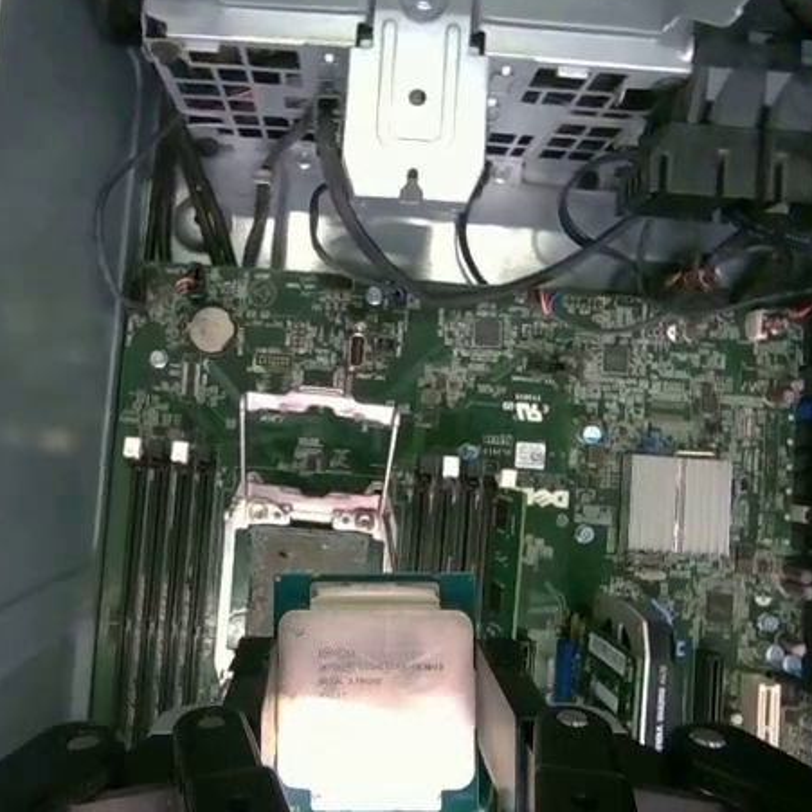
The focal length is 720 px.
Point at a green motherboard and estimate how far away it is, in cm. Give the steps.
Position in the image: (605, 474)
Opposite edges: (109, 500), (789, 522)
Span in pixels = √((789 − 109)² + (522 − 500)²) = 680 px
Actual span ≈ 30.1 cm
Distance = focal length × actual span ÷ span in pixels = 720 × 30.1 ÷ 680 = 31.9 cm
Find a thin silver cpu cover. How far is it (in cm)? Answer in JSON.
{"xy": [373, 685], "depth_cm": 15.4}
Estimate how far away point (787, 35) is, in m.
0.245
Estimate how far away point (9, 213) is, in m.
0.199
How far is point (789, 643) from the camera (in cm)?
30.9
